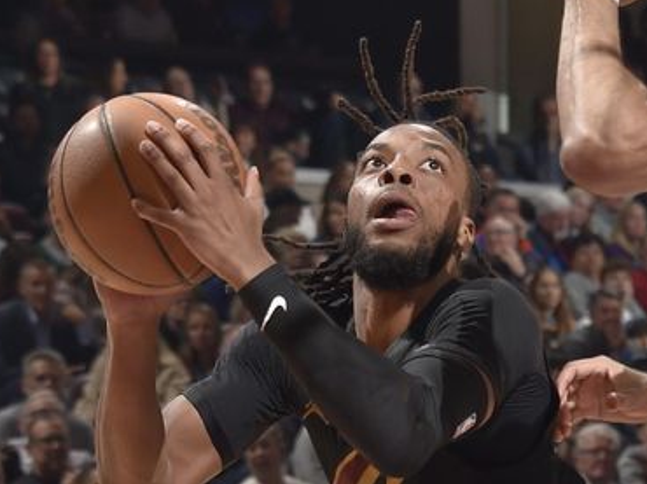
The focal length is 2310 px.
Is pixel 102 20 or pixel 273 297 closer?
pixel 273 297

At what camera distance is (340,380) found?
136 inches

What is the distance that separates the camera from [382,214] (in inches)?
157

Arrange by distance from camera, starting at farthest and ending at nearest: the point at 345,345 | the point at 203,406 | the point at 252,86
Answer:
the point at 252,86 → the point at 203,406 → the point at 345,345

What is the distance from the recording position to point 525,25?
1909 centimetres

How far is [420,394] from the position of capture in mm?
3540

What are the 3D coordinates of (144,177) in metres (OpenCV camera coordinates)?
(-0.29, -0.10, 3.72)

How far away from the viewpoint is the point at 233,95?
1516cm

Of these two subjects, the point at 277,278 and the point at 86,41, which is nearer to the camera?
the point at 277,278

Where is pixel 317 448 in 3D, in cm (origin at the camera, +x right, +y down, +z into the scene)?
(-1, 37, 416)

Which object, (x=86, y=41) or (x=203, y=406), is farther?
(x=86, y=41)

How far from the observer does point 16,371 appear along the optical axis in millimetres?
10568

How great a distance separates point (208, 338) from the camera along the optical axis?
34.9ft

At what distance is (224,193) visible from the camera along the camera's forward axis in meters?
3.58

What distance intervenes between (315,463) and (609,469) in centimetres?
146

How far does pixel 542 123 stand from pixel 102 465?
471 inches

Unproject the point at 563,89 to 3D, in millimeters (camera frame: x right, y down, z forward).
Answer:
(353, -224, 3382)

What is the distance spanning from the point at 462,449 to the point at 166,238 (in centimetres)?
61

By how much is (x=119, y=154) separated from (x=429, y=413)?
0.67 metres

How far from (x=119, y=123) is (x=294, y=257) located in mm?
7105

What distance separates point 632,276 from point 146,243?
32.3 ft

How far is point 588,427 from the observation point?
10.4m

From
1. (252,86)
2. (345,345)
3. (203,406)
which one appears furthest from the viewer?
(252,86)
